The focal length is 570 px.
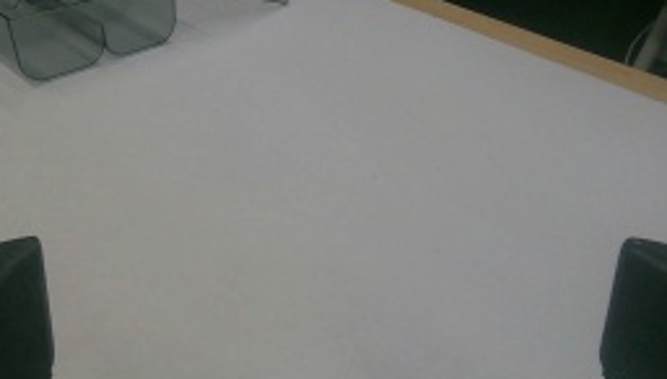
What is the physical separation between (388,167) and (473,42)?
8.21 inches

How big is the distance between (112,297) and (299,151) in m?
0.143

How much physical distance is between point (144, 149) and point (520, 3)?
200.2cm

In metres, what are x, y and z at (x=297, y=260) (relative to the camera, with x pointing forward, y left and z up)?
(0.256, 0.017, -0.033)

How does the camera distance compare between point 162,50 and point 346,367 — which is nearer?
point 346,367

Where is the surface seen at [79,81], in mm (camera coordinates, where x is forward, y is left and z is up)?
(357, 167, 71)

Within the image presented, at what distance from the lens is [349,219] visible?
28.5 centimetres

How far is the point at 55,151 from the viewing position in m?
0.295

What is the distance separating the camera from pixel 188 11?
47.3cm

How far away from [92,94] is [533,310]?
0.281 metres

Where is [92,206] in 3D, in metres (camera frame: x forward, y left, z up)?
(0.264, 0.118, -0.008)

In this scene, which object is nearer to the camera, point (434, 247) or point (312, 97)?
point (434, 247)

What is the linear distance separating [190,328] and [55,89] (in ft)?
0.708

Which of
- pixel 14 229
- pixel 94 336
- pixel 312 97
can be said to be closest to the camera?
pixel 94 336

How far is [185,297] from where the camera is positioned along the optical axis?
228mm

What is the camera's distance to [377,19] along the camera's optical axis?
1.655ft

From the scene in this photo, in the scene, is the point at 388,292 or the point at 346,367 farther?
the point at 388,292

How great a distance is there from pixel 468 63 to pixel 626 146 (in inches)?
5.06

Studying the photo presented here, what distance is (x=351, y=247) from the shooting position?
0.268m

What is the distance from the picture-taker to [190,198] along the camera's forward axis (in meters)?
0.279

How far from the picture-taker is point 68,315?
211 mm

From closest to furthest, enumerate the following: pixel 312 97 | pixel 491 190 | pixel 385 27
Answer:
pixel 491 190, pixel 312 97, pixel 385 27

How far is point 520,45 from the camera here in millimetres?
522
